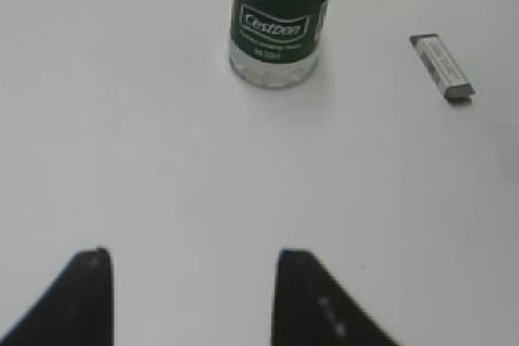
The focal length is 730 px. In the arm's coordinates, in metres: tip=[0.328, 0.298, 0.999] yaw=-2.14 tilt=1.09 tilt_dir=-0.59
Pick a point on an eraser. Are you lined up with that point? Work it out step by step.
Eraser: at (442, 67)
Where the gripper would land if it went straight down: below the picture
Offset right in the picture ~ 0.182 m
Offset up in the picture ~ 0.287 m
Picture right, in the arm's axes = (cos(yaw), sin(yaw)) = (cos(-2.14), sin(-2.14)) = (-0.539, -0.842)
Picture up, in the arm's axes = (-sin(yaw), cos(yaw)) = (0.842, -0.539)
Move = offset right * picture right + offset up * picture up = 0.182 * (-0.539, -0.842) + 0.287 * (0.842, -0.539) = (0.144, -0.308) m
Goal = tip + move = (0.328, 0.298) + (0.144, -0.308) = (0.472, -0.010) m
Distance to move = sqrt(0.144**2 + (-0.308)**2) = 0.340 m
Lined up (within 0.02 m)? 0.340 >= 0.02, so no
